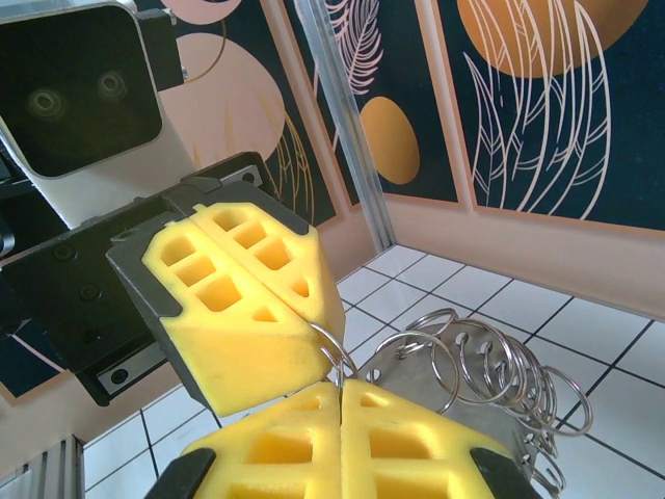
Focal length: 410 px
How far away does point (x=202, y=351) sit from the point where this was shot?
I'd estimate 10.0 centimetres.
If you stretched a string from point (x=494, y=194) straight to point (x=202, y=351), how long would it be?
Best guess: 64.2 centimetres.
Estimate the distance from the camera to point (x=494, y=194).
Close to 65.9 centimetres.
Taking 10 centimetres as the threshold, is point (x=108, y=272) beyond it from the camera?
yes
Work out how far point (x=307, y=152) is from point (x=558, y=84).
Just about 47.4 centimetres.
Along the viewing direction, how far away is point (x=558, y=84)?
The camera is 49.3 centimetres from point (x=558, y=84).
Report the depth value at point (x=307, y=152).
83.8 centimetres from the camera.
how far is it point (x=108, y=272) to point (x=456, y=260)
Close to 72.5 centimetres.
